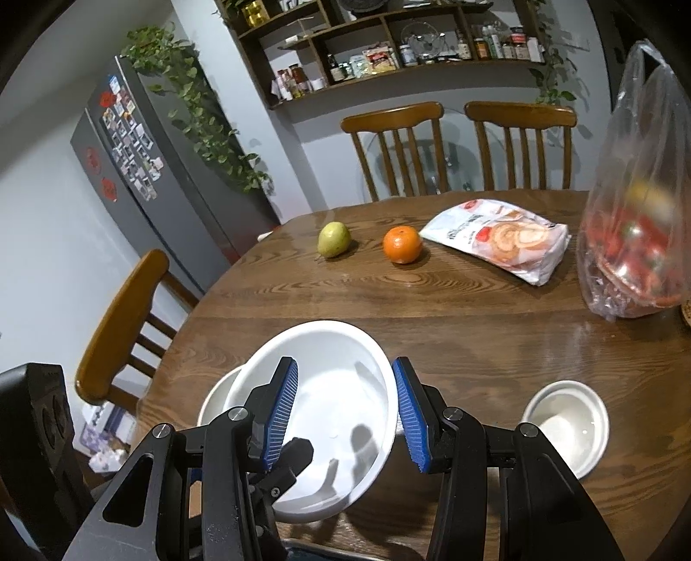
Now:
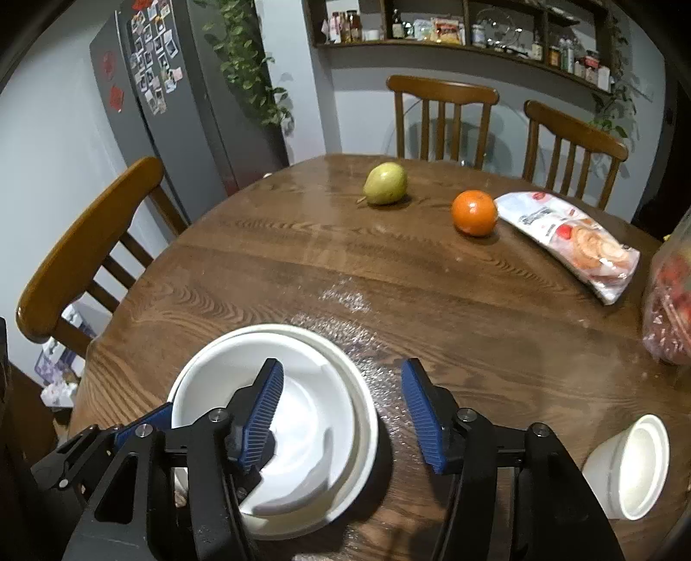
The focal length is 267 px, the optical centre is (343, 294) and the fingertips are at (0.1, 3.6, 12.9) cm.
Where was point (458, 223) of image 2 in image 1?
[389, 258]
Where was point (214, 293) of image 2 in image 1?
[225, 350]
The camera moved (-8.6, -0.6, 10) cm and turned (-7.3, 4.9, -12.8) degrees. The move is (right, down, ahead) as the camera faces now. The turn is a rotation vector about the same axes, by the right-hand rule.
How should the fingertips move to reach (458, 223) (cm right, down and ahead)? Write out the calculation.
In image 1: (389, 258)
Lens distortion: too large to triangulate
Estimated depth ≈ 29.5 cm
Right of the camera ≈ 13.9 cm
Down from the camera ≈ -8.6 cm
From the fingertips = (right, down, depth) − fingertips = (13.9, -8.6, 29.5) − (0.1, 3.6, 12.9) = (13.8, -12.2, 16.6) cm
Would the fingertips close on that exact spot? no
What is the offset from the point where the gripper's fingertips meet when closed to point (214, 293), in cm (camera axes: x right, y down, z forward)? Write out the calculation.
In image 1: (225, 350)
Lens distortion: too large to triangulate
Estimated depth ≈ 28.6 cm
Right of the camera ≈ -15.1 cm
Down from the camera ≈ -0.1 cm
From the fingertips = (right, down, depth) − fingertips = (-15.1, -0.1, 28.6) − (0.1, 3.6, 12.9) = (-15.2, -3.7, 15.7) cm
Would the fingertips close on that exact spot? no
